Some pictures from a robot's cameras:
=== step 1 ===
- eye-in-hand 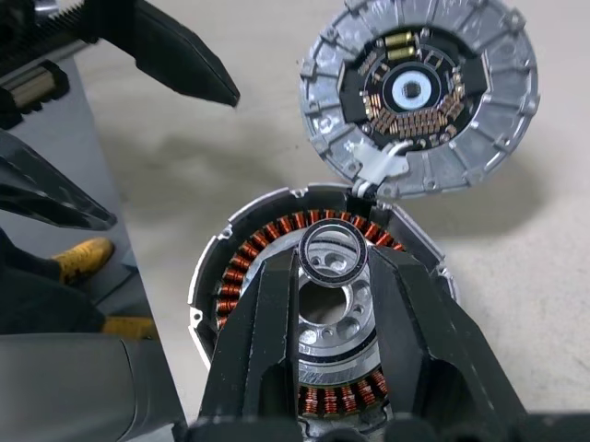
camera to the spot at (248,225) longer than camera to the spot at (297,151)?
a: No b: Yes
a
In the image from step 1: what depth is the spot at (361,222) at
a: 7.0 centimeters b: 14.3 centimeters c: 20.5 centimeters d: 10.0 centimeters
b
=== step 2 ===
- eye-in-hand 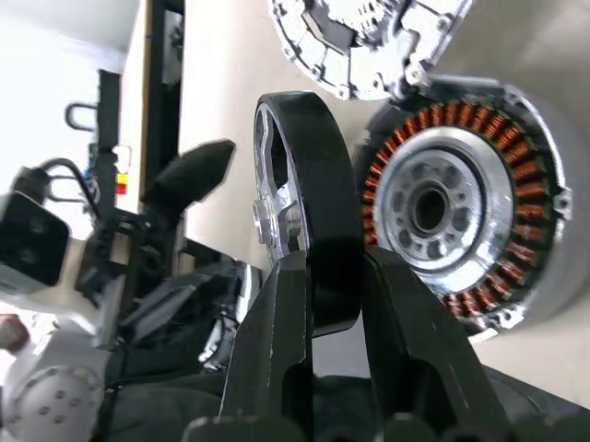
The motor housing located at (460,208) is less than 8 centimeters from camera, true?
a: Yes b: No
b
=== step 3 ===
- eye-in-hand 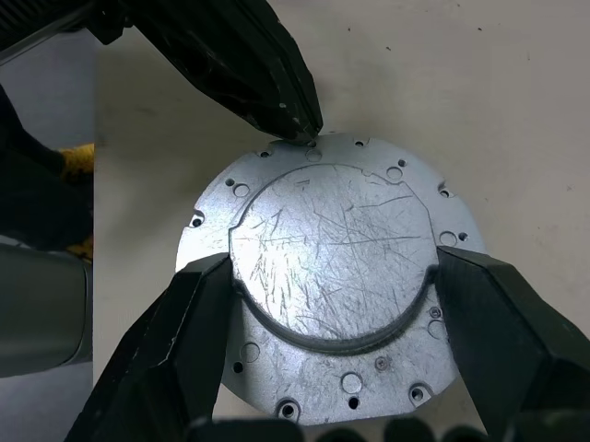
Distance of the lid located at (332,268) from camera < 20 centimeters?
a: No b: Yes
b
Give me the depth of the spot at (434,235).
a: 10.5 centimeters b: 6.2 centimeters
a
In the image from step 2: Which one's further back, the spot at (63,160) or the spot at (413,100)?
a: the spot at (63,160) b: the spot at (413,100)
a
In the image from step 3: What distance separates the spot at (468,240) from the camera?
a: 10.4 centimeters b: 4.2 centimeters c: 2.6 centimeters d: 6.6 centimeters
a
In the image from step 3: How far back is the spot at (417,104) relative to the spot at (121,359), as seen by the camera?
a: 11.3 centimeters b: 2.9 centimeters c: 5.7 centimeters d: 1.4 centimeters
a
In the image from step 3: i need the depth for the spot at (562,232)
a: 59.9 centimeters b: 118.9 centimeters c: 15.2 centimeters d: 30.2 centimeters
c
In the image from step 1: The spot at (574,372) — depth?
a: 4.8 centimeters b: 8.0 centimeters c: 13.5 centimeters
c
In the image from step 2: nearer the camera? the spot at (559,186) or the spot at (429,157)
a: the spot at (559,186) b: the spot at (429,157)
a
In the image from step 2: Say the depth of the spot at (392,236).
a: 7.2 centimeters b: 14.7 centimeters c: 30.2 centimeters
b
